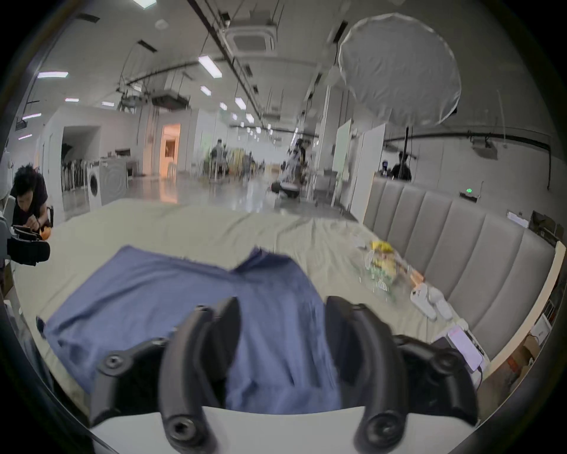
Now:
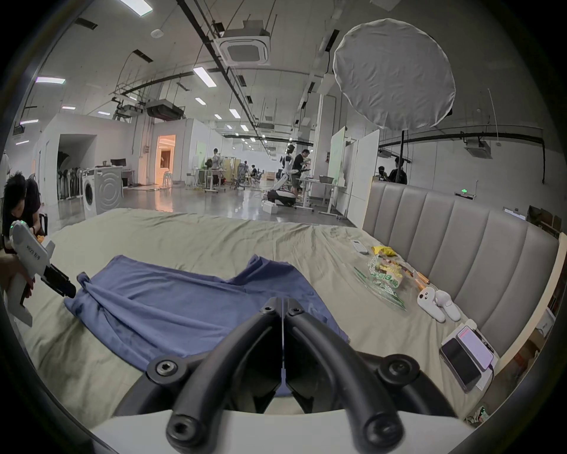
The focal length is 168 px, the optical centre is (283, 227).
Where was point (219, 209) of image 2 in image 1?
[224, 200]
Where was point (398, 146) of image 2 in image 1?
[403, 142]
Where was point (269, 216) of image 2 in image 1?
[272, 208]
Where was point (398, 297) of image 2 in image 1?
[391, 292]
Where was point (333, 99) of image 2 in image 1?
[340, 91]
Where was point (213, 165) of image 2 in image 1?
[218, 155]
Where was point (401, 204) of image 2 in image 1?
[400, 201]
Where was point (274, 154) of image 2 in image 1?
[279, 145]
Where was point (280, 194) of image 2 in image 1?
[284, 186]
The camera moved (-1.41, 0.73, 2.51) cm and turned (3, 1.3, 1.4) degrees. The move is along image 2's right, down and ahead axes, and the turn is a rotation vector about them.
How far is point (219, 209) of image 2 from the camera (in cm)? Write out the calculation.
In image 1: (224, 200)
Lens distortion: small
Corrected for the turn = (224, 200) rotated by (-3, -1.3, -1.4) degrees = (220, 210)
Parallax in x = 220 − 219 = 1 px, too small to triangulate
Depth by eye ≈ 331.4 cm
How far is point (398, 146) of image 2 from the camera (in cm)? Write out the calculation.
In image 1: (403, 142)
Lens distortion: too large to triangulate
Depth by eye ≈ 681.8 cm
